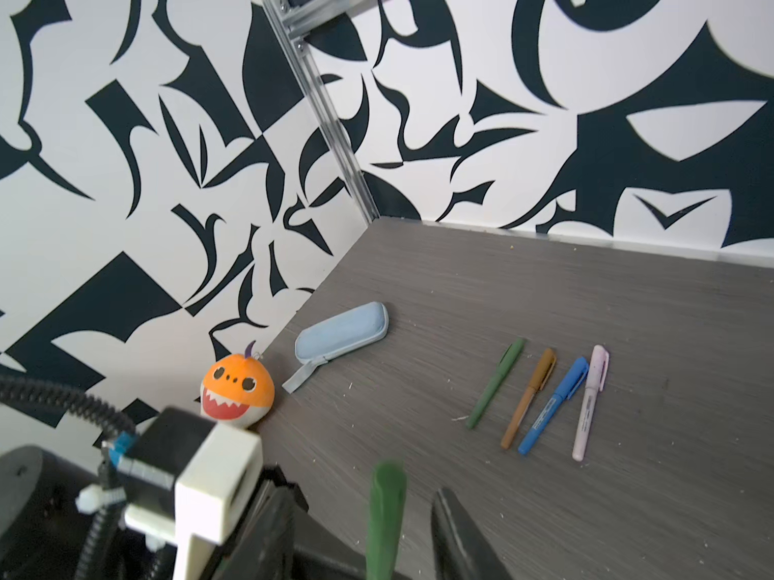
For the fingertips to be even with the blue pen at (574, 378), the arm must advance 27.8 centimeters.
The Euclidean distance from the gripper fingertips to the pink pen at (601, 357) is 43.2 centimeters.
Measured sideways from the fingers, the position of the blue pen at (574, 378) is 25.0 centimeters right.
In this image, the brown pen at (547, 363) sits on the gripper's right.
With respect to the gripper tips, the lateral displacement of the green pen at (516, 346) is 20.4 centimeters right.
Only counting the approach direction, the green pen at (516, 346) is forward of the fingertip plane by 34.5 centimeters.
